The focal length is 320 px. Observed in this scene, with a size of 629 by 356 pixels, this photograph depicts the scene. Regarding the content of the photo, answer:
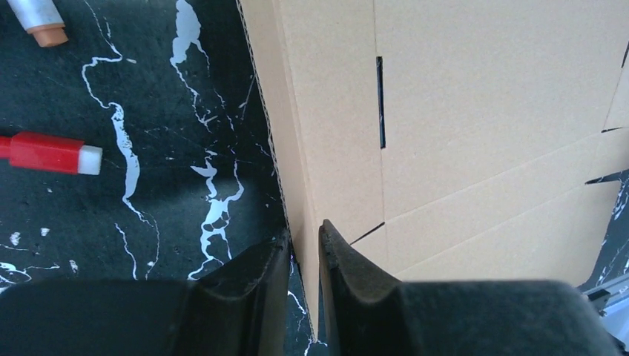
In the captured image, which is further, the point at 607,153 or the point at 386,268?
the point at 607,153

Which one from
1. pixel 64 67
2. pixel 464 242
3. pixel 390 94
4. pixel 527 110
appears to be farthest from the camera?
pixel 464 242

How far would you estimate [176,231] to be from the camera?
183mm

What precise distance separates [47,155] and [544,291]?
6.72 inches

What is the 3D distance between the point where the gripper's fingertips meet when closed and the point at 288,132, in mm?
57

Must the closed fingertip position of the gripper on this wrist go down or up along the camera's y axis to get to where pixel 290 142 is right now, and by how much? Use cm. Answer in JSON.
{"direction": "up", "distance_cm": 4.0}

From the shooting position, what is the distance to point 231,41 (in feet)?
0.509

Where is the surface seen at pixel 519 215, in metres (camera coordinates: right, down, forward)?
(0.209, 0.034, 0.314)

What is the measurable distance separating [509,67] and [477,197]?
107 millimetres

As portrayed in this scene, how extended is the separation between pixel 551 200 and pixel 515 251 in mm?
64

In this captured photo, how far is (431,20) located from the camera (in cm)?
19.0

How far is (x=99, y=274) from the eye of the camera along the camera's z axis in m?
0.175

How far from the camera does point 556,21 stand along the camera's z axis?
230 mm

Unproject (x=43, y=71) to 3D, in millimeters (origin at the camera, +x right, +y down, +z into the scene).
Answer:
(-111, -46, 132)

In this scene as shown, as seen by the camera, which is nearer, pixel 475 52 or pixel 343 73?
pixel 343 73

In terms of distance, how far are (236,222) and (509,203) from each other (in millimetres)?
255

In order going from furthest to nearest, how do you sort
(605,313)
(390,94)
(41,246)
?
(605,313)
(390,94)
(41,246)

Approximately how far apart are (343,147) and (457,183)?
116 mm

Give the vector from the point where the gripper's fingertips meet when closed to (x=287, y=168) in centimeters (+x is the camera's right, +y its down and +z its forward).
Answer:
(-1.0, -2.5, 3.9)

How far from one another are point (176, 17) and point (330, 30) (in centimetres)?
7.6

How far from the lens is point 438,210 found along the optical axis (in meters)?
0.263

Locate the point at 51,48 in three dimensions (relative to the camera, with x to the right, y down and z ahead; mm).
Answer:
(-105, -54, 130)

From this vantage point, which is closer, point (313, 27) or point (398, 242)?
point (313, 27)

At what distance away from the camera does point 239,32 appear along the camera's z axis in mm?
155

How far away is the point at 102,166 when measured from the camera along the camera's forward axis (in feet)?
0.508

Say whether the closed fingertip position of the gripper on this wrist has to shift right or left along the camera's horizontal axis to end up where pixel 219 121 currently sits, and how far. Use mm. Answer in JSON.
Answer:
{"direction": "left", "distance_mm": 45}

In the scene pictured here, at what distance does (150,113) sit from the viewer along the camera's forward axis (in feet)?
0.504
